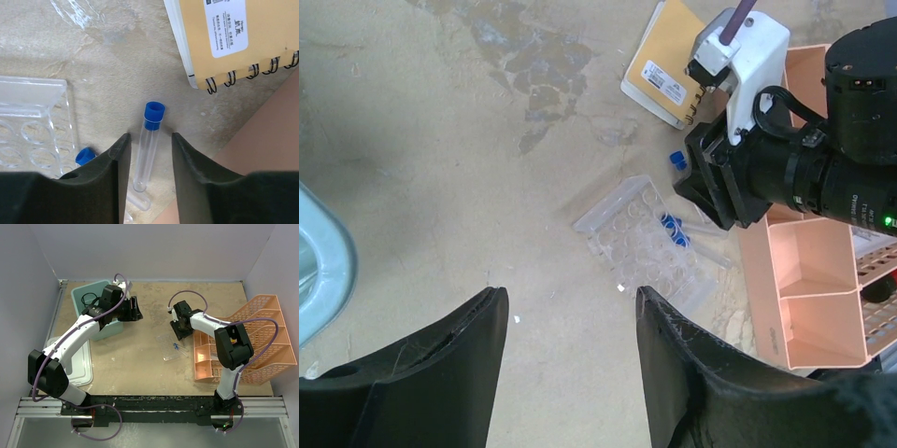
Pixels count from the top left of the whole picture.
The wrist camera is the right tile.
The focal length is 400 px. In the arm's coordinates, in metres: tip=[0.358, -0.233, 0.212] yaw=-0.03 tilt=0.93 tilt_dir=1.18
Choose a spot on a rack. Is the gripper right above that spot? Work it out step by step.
Rack: at (646, 243)
Going straight down, the gripper lands at: (476, 262)
Error right in the picture ≈ 0.163 m
Error up in the picture ≈ 0.015 m
Picture right, in the arm's axes = (cos(yaw), sin(yaw)) = (cos(-0.03), sin(-0.03)) = (1.000, -0.030)
Picture up, in the arm's axes = (-sin(yaw), cos(yaw)) = (0.030, 1.000)
Move = error right × picture right + error up × picture up = 0.163 × (1.000, -0.030) + 0.015 × (0.030, 1.000) = (0.163, 0.010) m
Goal = tip + move = (0.358, -0.233) + (0.163, 0.010) = (0.521, -0.223) m
Length of the move = √(0.163² + 0.010²) = 0.163 m
Lined up (within 0.02 m)? 0.163 ≥ 0.02, so no
